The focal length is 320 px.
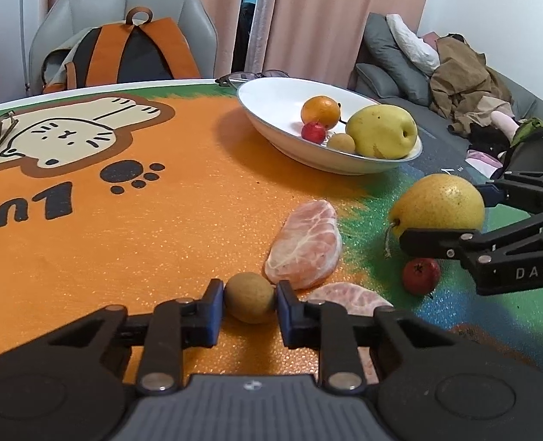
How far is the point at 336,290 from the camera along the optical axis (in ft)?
0.542

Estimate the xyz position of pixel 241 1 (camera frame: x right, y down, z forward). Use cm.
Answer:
(-13.3, -111.2, 135.0)

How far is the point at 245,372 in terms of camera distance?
0.139 meters

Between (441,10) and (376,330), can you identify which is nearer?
(376,330)

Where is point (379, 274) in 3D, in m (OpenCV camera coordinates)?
(0.073, 0.037, 0.206)

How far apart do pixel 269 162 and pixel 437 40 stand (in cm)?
227.8

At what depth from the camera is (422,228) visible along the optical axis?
18.2 cm

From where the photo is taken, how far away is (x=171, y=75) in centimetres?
59.8

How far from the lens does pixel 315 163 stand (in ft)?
0.901

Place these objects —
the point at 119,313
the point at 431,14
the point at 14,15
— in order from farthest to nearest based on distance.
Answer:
the point at 431,14 > the point at 14,15 > the point at 119,313

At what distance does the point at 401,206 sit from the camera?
0.201 meters

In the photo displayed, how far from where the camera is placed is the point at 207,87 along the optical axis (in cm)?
41.6

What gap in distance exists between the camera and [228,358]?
14.3 cm

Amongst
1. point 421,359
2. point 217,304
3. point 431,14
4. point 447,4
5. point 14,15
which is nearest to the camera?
point 421,359

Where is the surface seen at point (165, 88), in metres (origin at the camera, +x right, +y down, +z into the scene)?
(-0.141, -0.178, 0.390)

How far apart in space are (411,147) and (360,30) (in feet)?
6.333

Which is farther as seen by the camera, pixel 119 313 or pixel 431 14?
pixel 431 14

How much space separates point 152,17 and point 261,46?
1.036m

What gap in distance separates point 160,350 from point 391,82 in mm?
2150

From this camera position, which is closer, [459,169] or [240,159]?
[240,159]

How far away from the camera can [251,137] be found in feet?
1.046

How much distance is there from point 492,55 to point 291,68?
1.569m

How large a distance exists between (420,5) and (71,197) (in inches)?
107.16
